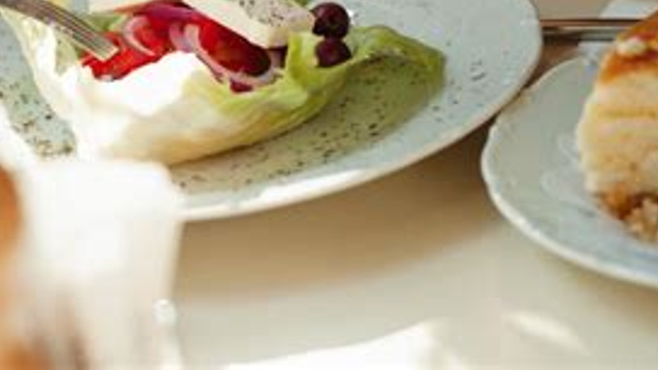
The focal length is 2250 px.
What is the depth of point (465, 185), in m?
0.91
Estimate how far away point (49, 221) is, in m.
0.63
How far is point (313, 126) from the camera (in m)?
0.96
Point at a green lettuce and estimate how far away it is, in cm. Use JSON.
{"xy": [192, 95], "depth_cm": 91.2}
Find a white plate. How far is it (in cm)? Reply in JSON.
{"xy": [335, 134], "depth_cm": 94.6}
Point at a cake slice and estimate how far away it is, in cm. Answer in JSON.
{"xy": [651, 119], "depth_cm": 85.5}
